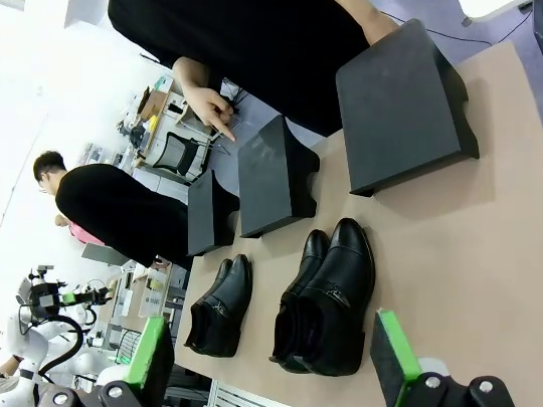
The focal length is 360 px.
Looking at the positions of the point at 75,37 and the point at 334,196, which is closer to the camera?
the point at 334,196

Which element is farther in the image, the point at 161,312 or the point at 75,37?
the point at 75,37

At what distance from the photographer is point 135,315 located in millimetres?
2191

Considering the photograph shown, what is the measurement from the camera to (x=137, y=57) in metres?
4.103

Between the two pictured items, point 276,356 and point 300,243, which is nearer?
point 276,356

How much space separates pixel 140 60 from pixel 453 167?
4.480 metres

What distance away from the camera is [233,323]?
851 millimetres

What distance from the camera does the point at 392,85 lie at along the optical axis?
0.545 meters

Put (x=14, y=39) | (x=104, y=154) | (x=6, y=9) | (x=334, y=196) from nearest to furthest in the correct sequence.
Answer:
(x=334, y=196), (x=6, y=9), (x=14, y=39), (x=104, y=154)

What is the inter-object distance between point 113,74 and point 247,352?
4.493 metres

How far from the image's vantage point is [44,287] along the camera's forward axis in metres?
0.818

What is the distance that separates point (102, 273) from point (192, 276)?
3969 millimetres

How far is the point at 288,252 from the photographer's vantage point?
81.8 cm

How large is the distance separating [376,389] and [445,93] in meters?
0.441

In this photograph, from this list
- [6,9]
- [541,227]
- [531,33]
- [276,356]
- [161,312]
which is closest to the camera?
[541,227]

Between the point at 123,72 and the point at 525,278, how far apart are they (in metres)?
4.864

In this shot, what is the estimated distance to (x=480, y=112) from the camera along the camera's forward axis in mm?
493

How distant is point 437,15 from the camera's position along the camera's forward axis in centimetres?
176.0

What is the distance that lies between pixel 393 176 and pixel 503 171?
0.169 meters

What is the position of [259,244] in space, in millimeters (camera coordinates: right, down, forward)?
(-30, 106, 940)

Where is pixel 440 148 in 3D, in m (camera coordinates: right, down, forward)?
(0.234, -0.078, 0.465)

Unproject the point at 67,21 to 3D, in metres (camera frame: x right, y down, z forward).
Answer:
(-2.268, -2.104, 3.328)

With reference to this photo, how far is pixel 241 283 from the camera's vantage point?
89.2 centimetres
